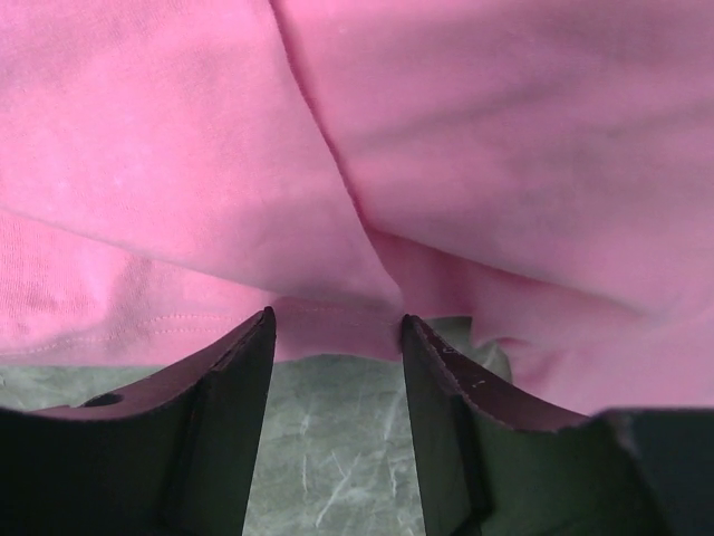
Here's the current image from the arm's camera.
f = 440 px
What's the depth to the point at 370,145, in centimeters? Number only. 11.7
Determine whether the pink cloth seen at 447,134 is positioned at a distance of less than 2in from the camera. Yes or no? No
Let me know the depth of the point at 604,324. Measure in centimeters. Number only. 13.5
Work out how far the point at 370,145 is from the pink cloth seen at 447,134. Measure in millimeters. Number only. 20
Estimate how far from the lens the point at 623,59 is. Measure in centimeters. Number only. 9.8
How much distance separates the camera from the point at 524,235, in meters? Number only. 0.120
